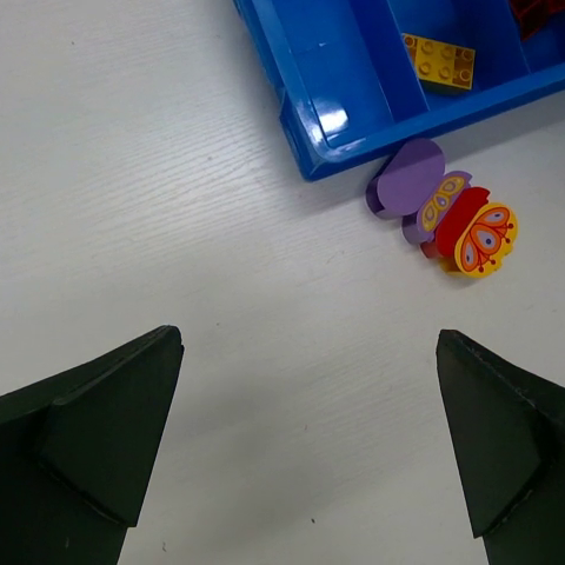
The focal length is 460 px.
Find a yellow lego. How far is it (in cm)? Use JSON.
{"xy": [443, 65], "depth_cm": 36.0}
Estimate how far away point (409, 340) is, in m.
0.389
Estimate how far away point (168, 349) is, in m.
0.140
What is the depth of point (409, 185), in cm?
35.3
